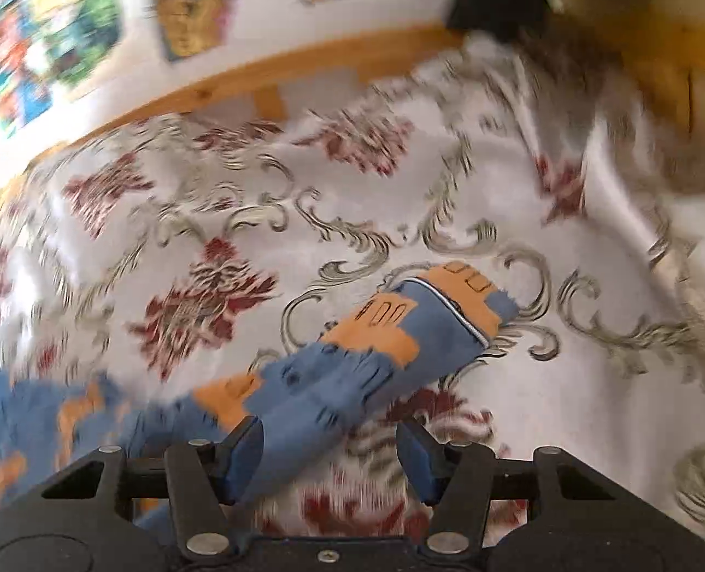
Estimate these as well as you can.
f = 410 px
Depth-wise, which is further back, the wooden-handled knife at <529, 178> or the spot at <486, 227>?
I can't answer that: there isn't a wooden-handled knife in the photo.

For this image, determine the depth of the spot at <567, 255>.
The camera sees the spot at <567, 255> at a depth of 237 mm.

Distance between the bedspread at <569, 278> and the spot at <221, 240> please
The distance from the bedspread at <569, 278> to the spot at <221, 240> is 334 mm.

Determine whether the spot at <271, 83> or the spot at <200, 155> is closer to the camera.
Between the spot at <271, 83> and the spot at <200, 155>, the one more in the foreground is the spot at <200, 155>.

